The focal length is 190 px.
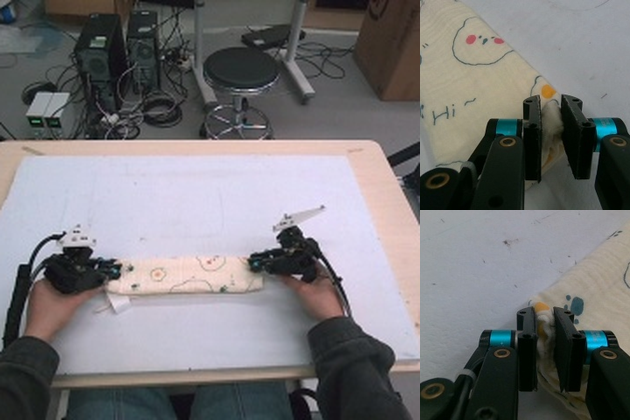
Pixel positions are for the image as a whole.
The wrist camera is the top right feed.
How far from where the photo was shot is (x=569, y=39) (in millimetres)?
140

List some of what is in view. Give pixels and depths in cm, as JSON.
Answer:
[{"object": "cloth", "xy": [549, 118], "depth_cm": 9.4}]

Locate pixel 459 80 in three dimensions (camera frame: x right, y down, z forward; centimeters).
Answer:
(-4.3, -1.6, 12.6)

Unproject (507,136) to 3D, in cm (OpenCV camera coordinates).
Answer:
(-0.6, 1.1, 7.1)

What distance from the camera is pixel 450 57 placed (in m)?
0.143

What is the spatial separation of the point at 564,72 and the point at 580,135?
6.7cm

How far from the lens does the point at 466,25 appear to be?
0.521 feet

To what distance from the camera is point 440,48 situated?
6.02 inches

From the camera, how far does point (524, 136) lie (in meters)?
0.072

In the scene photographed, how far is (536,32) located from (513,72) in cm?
5.4

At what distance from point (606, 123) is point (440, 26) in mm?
159

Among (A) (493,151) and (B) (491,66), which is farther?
(B) (491,66)

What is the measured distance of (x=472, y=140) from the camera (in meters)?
0.100

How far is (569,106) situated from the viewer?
0.276ft

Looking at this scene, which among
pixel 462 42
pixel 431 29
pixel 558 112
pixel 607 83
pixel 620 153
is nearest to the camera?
pixel 620 153

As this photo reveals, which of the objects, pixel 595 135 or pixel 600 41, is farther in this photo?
pixel 600 41

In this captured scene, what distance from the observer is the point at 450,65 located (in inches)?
5.44

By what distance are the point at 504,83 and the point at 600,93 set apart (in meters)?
0.059
